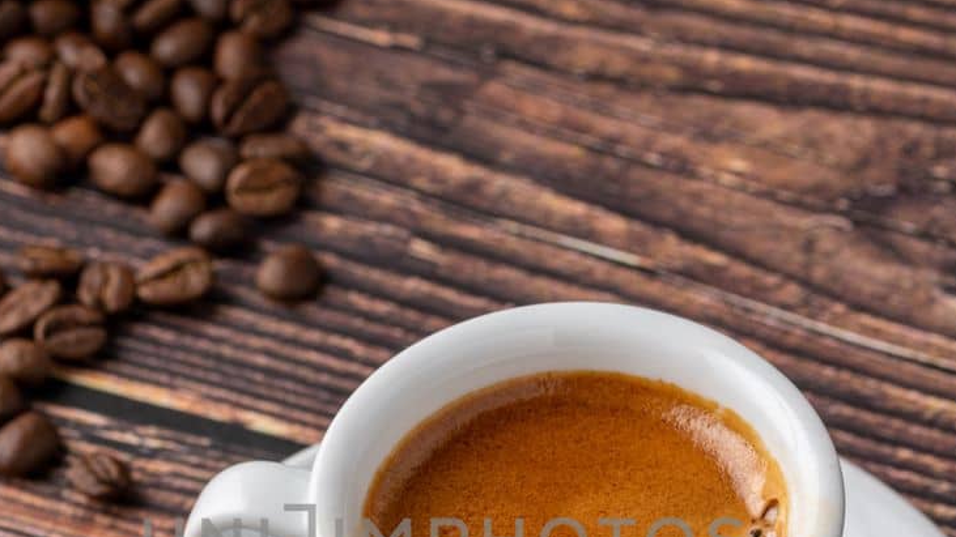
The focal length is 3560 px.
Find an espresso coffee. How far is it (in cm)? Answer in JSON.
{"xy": [577, 523], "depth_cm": 45.3}
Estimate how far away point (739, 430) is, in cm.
45.5
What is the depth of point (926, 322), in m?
0.577
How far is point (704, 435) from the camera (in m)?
0.458
